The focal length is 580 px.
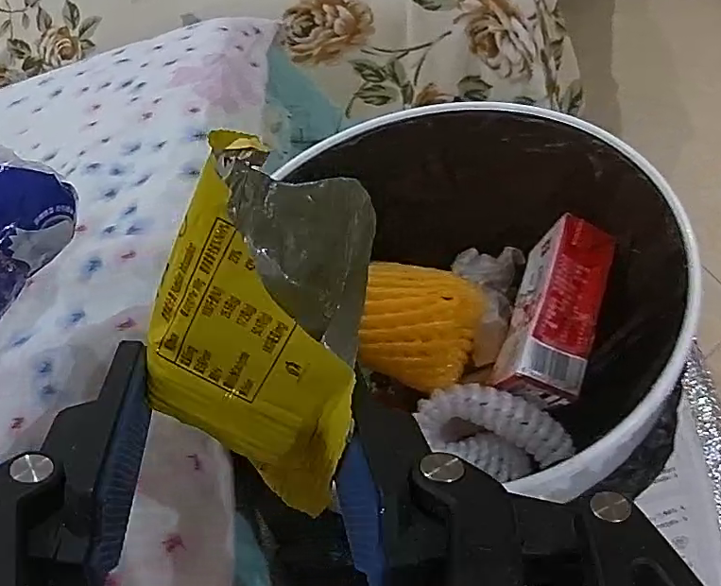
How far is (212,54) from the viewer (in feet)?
1.129

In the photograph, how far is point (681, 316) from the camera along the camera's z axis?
0.185 m

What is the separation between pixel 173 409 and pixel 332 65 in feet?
2.639

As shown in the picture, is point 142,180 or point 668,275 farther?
point 142,180

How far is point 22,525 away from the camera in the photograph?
0.065m

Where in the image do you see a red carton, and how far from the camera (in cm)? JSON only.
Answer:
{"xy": [557, 305], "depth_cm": 25.9}

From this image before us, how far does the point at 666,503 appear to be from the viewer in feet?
1.168

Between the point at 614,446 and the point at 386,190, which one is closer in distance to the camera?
the point at 614,446

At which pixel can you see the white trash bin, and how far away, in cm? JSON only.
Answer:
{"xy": [680, 344], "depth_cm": 17.3}

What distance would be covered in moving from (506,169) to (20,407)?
9.86 inches

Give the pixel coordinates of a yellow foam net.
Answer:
(417,316)

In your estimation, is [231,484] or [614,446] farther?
[231,484]

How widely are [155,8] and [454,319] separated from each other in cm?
88.5

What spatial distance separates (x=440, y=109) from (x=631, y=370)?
0.513 feet

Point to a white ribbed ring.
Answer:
[490, 421]

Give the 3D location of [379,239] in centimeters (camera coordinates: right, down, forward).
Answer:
(1.0, -2.9, 31.9)

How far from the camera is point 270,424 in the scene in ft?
0.346

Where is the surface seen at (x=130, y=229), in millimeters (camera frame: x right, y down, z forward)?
(-98, -27, 236)

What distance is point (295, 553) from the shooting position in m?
0.199

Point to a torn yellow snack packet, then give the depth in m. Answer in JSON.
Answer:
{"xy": [255, 316], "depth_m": 0.100}

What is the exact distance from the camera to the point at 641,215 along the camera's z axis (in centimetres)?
23.7

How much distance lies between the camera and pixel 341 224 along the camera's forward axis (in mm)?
107
